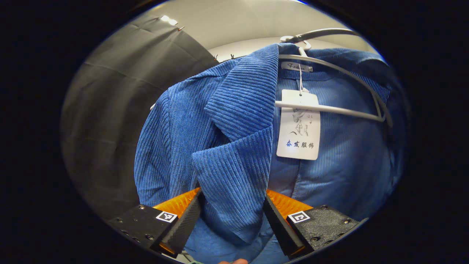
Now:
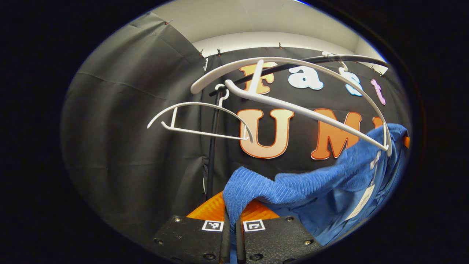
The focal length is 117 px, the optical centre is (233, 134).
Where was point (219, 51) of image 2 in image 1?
[232, 56]
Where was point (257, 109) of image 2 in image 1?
hidden
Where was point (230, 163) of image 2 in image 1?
hidden
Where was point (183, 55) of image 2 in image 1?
[198, 60]
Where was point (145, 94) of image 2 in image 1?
[160, 90]
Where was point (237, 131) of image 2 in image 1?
hidden
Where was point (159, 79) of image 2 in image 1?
[174, 79]
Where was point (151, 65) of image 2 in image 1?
[167, 67]
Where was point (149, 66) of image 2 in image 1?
[165, 67]
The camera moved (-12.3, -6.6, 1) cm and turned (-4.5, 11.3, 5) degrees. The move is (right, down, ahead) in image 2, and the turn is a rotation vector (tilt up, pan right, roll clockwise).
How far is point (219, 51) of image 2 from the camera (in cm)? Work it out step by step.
Match in image 1: (232, 56)
Lens distortion: too large to triangulate
Depth ≈ 84.4 cm
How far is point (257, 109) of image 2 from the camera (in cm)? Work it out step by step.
Match in image 1: hidden, so can't triangulate
Depth ≈ 66.2 cm
